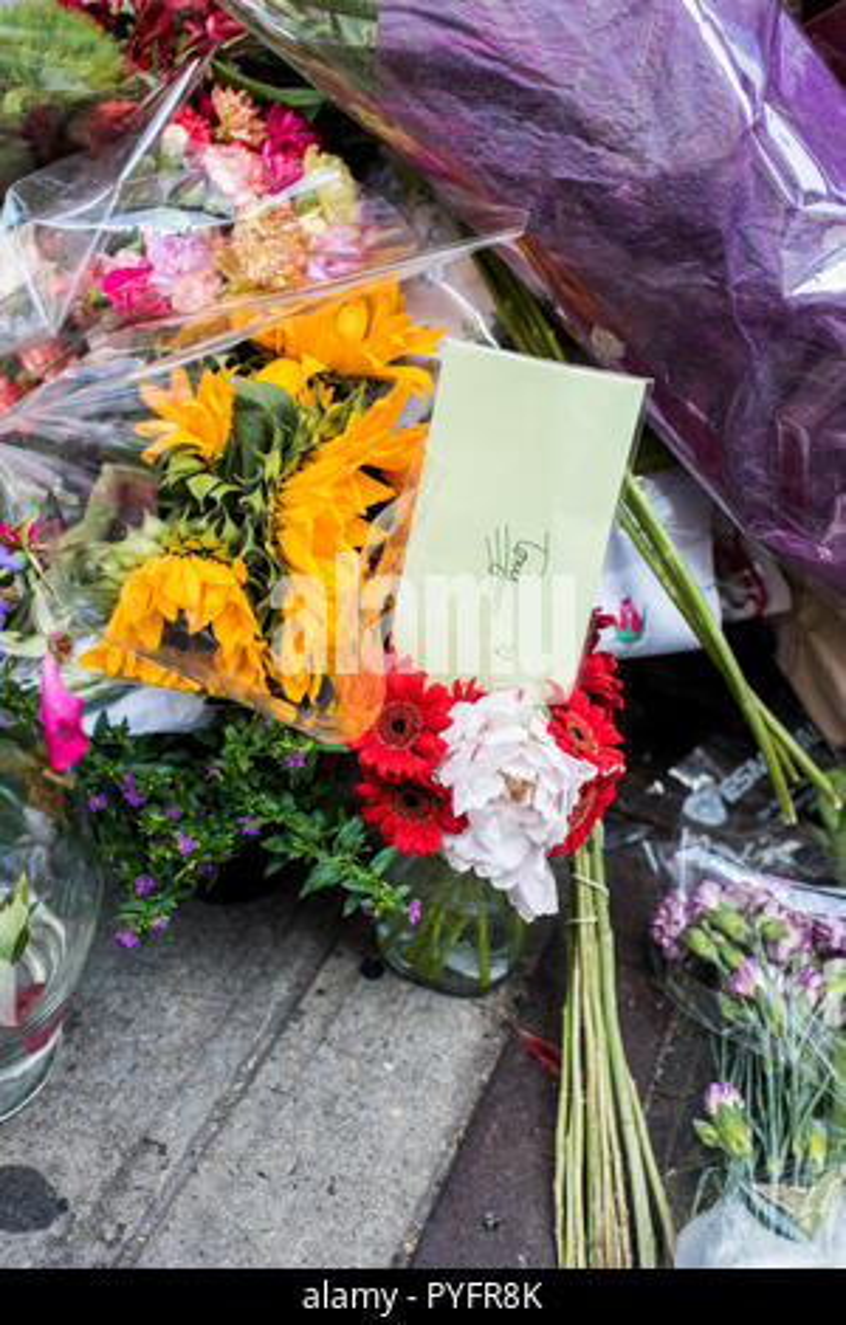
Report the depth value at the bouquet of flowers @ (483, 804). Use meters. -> 0.948
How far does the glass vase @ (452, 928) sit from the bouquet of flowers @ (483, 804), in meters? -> 0.180
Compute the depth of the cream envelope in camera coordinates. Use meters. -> 0.990
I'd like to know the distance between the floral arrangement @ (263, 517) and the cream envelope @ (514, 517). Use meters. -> 0.153
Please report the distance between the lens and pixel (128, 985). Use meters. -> 1.126
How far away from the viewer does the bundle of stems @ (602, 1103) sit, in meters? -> 1.063
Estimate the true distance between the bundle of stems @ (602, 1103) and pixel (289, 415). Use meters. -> 0.470
